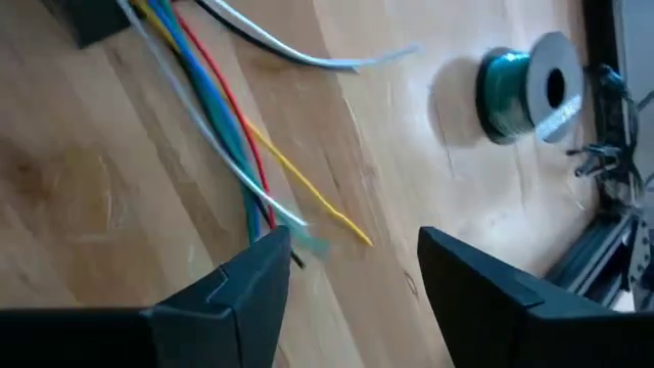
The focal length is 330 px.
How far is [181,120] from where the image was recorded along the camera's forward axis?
0.124 metres

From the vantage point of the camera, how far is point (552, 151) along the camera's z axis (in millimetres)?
275

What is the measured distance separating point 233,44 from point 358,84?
6.3 centimetres

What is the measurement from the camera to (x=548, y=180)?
27.4cm

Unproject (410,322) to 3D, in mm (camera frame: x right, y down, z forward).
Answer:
(50, 83, 199)

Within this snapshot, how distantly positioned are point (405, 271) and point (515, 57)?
149mm

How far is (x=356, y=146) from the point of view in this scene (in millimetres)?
168

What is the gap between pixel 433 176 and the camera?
0.201m

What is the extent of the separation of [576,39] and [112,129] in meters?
0.354

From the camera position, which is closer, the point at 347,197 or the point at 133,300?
the point at 133,300

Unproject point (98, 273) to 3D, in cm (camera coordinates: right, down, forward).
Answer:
(-7.9, 3.0, 11.3)

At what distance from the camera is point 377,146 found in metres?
0.176

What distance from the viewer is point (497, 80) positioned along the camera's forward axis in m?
0.208

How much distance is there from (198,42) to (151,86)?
0.025 meters

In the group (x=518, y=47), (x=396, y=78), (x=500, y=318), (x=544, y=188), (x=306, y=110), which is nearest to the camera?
(x=500, y=318)

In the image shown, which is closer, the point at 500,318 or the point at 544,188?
the point at 500,318

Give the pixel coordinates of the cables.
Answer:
(221, 112)

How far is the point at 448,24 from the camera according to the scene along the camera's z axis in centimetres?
19.8
